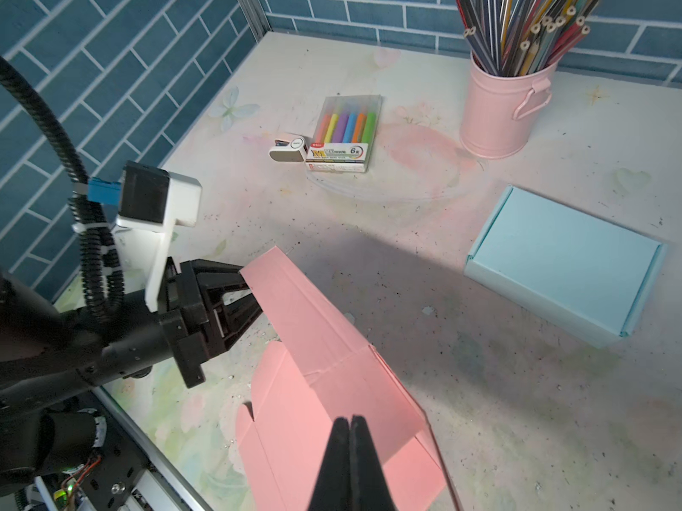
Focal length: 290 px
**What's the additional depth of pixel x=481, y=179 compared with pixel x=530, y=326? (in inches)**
approximately 3.5 in

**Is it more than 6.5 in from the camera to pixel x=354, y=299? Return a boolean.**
true

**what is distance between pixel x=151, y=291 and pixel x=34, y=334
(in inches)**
approximately 2.4 in

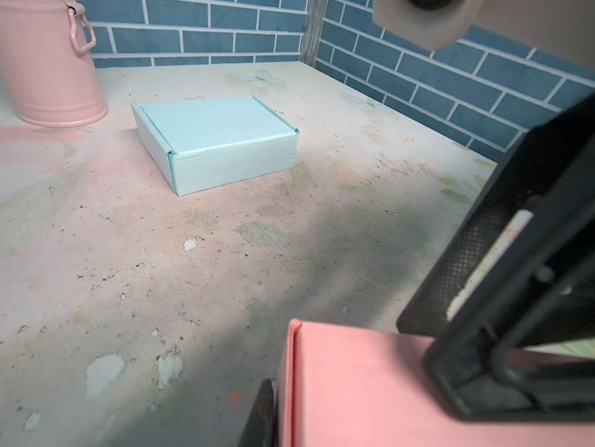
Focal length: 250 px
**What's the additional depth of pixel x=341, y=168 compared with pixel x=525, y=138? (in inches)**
approximately 10.4 in

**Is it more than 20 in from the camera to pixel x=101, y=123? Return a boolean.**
false

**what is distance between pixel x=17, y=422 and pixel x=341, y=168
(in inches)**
approximately 14.0 in

